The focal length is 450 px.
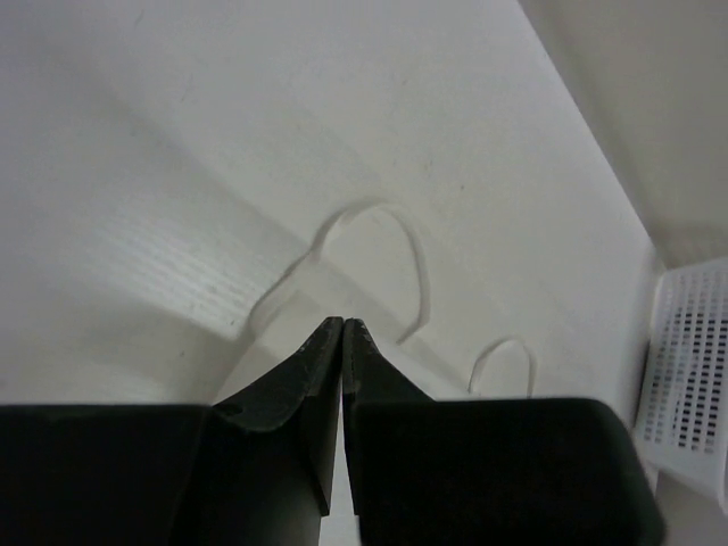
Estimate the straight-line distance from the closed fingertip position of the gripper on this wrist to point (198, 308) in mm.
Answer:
96

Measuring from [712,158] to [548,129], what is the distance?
0.747 feet

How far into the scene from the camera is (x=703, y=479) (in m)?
0.520

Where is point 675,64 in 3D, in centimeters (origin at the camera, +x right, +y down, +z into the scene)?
(30.5, -20.5, 41.9)

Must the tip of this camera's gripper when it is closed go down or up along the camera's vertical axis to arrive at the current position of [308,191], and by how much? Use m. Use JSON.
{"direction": "up", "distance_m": 0.067}

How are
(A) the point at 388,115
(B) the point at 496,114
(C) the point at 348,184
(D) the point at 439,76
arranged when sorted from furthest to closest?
(B) the point at 496,114 → (D) the point at 439,76 → (A) the point at 388,115 → (C) the point at 348,184

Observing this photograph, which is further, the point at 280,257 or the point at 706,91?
the point at 706,91

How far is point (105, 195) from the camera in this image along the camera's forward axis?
0.188 metres

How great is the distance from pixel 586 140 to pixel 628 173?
0.112 m

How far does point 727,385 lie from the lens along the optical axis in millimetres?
534

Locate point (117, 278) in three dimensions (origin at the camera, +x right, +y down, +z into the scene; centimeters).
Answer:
(-10.3, -0.1, 19.1)

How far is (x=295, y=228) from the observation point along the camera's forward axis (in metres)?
0.249

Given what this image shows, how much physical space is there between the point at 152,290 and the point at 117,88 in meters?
0.089

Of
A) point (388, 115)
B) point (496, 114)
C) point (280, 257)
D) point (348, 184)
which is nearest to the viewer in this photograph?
point (280, 257)

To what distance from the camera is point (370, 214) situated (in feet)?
0.934

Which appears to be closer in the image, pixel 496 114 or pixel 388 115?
pixel 388 115

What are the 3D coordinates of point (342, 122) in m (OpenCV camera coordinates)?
(-0.008, -0.096, 0.270)

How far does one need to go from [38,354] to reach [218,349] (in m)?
0.075

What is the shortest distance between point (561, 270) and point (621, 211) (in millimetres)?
185

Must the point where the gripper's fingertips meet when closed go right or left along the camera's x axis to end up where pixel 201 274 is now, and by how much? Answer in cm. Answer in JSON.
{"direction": "left", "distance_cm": 7.0}

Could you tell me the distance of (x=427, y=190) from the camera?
1.052 ft

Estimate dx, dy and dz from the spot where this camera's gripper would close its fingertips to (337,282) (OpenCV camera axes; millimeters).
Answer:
(-6, -15, 119)

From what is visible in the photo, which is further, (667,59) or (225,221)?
(667,59)

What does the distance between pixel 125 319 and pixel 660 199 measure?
66.5cm

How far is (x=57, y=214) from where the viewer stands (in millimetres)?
176

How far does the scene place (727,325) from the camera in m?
0.565

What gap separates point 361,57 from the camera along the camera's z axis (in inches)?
10.97
